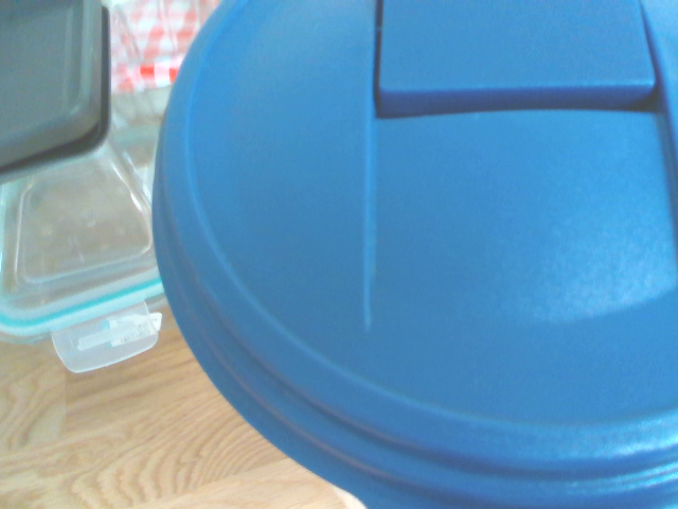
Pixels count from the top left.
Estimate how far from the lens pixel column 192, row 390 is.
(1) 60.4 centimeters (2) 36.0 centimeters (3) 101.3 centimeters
(2) 36.0 centimeters
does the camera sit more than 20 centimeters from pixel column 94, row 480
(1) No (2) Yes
(2) Yes
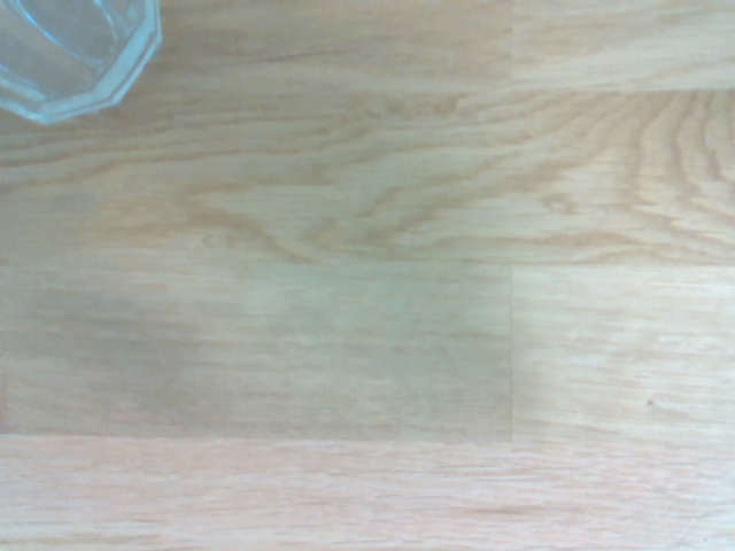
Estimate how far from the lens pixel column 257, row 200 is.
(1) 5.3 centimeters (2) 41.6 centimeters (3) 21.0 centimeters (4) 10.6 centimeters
(3) 21.0 centimeters
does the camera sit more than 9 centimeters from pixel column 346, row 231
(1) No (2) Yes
(2) Yes
